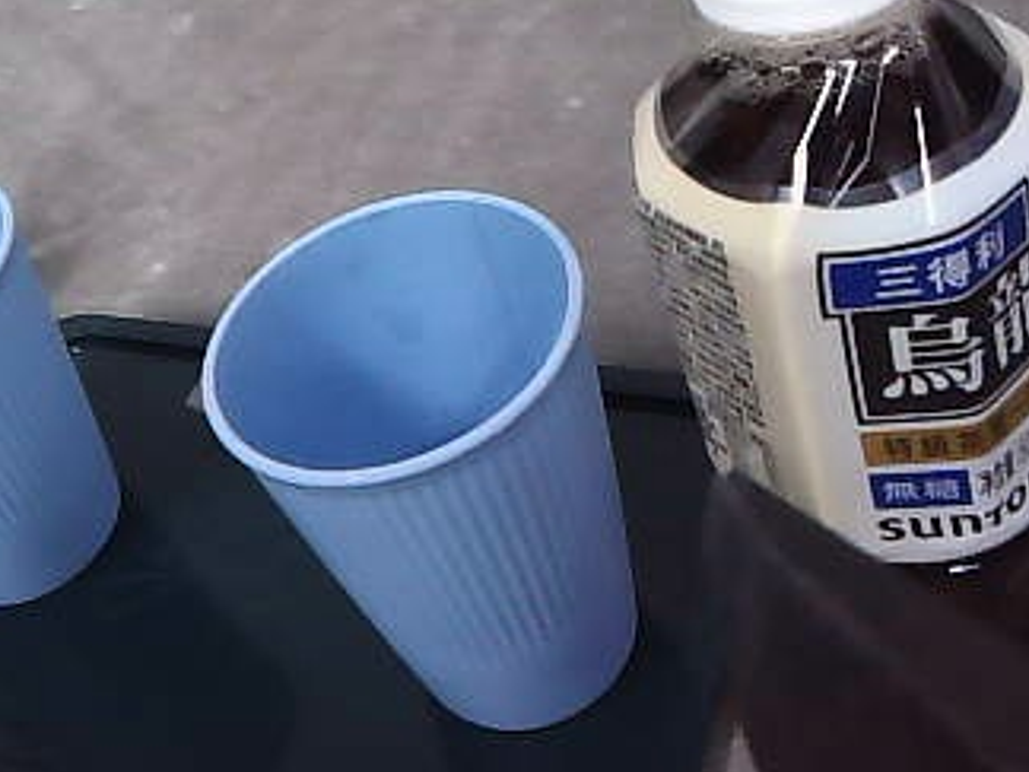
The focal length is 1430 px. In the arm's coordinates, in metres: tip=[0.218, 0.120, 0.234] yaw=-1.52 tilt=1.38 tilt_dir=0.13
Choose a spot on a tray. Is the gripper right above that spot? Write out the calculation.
Tray: pixel (201, 713)
Where the gripper would land: below the picture
Offset right in the picture: about -0.110 m
Offset up in the picture: about 0.145 m
Picture right, in the arm's axes = (cos(yaw), sin(yaw)) = (cos(-1.52), sin(-1.52)) = (0.051, -0.999)
Picture up, in the arm's axes = (-sin(yaw), cos(yaw)) = (0.999, 0.051)
Move = offset right * picture right + offset up * picture up = -0.110 * (0.051, -0.999) + 0.145 * (0.999, 0.051) = (0.139, 0.117) m
New position = tip + move = (0.218, 0.120) + (0.139, 0.117) = (0.357, 0.237) m
Distance to move = sqrt(0.139^2 + 0.117^2) = 0.182 m
Lined up (within 0.02 m)? 0.182 >= 0.02, so no
